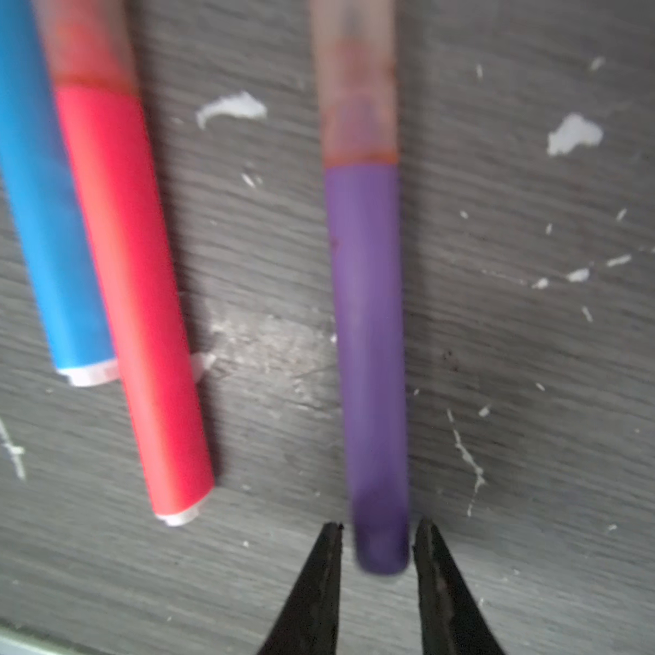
Measured at the fingertips, my distance to the purple pen at 352,25 is 106 mm.
